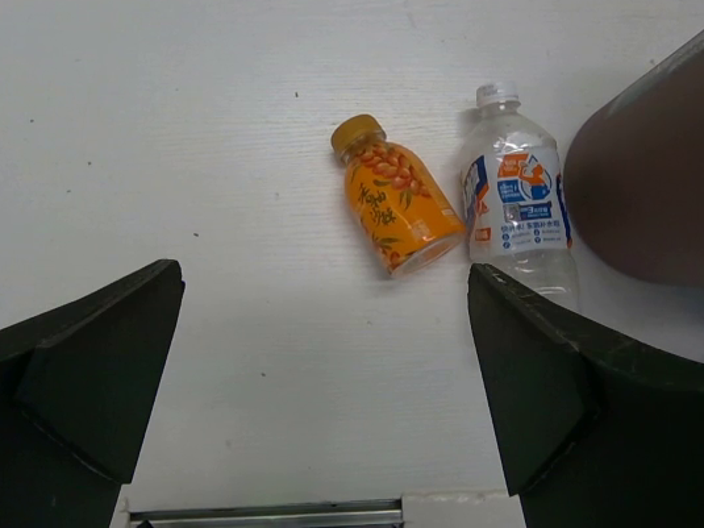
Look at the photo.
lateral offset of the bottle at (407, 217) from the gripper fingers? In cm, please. 4.9 to the right
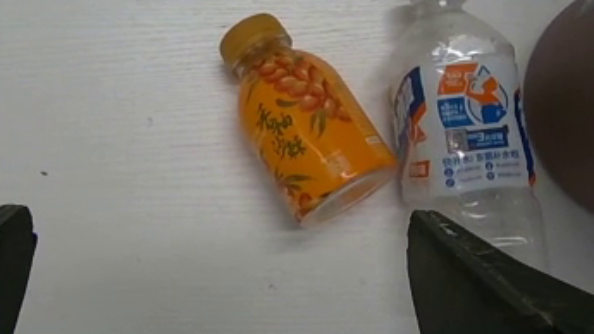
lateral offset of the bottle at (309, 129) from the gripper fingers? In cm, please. 3.9 to the right
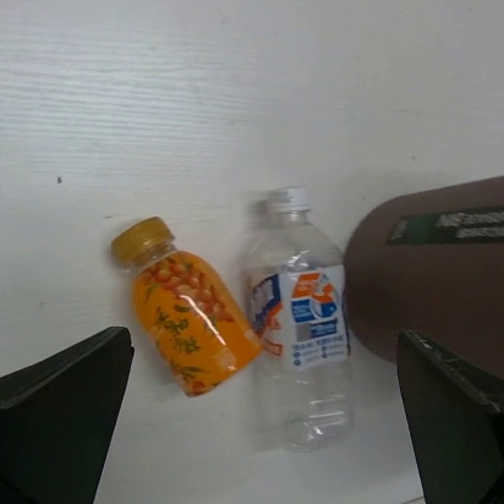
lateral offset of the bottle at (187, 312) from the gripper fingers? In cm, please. 5.2 to the left
